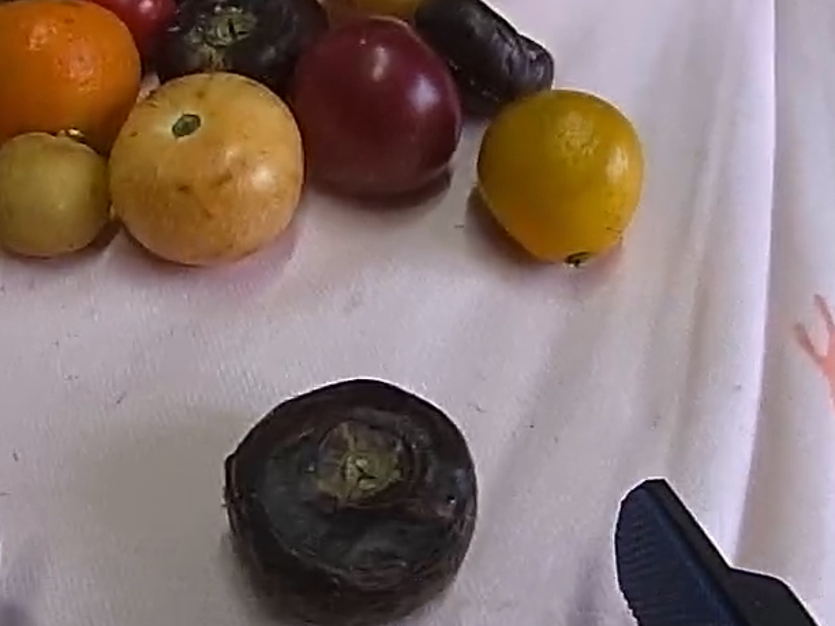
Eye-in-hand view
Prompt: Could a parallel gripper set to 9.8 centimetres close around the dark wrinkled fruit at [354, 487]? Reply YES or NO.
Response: YES

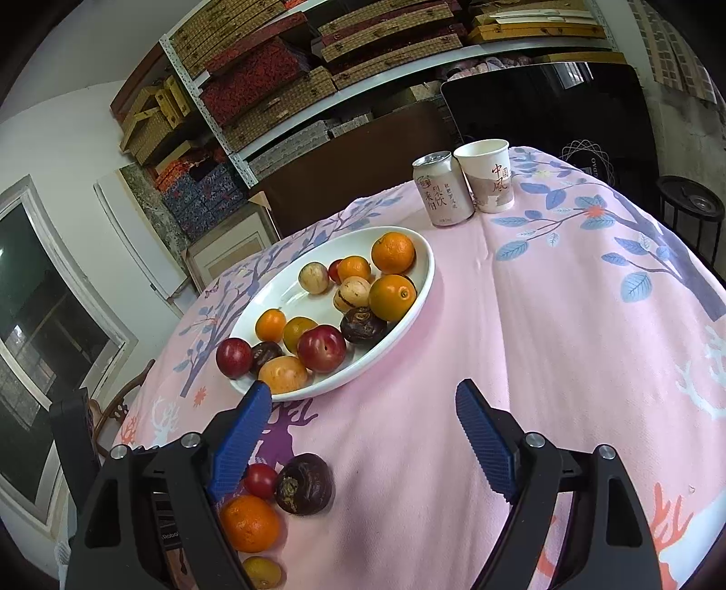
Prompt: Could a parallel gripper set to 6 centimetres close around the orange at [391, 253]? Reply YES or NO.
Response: YES

